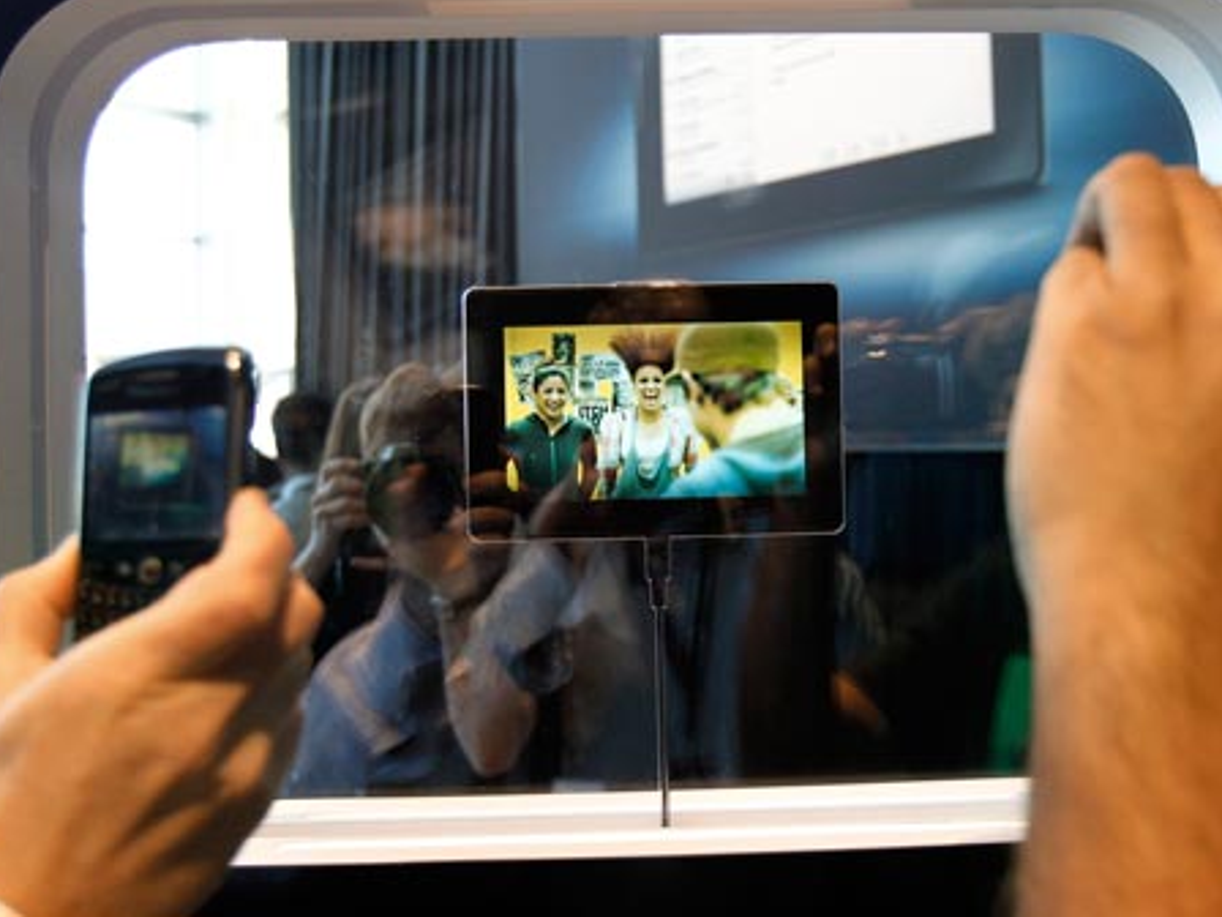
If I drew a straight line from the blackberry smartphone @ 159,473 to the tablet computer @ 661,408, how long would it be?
Around 26.8 cm, point to point.
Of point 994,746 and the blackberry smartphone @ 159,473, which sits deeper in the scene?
Point 994,746 is further.
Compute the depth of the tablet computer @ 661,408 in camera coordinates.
The tablet computer @ 661,408 sits about 79.5 cm away.
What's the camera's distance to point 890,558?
The camera is 101.3 cm from point 890,558.
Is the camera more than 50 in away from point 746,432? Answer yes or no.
no
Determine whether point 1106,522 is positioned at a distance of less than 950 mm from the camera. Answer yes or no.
yes
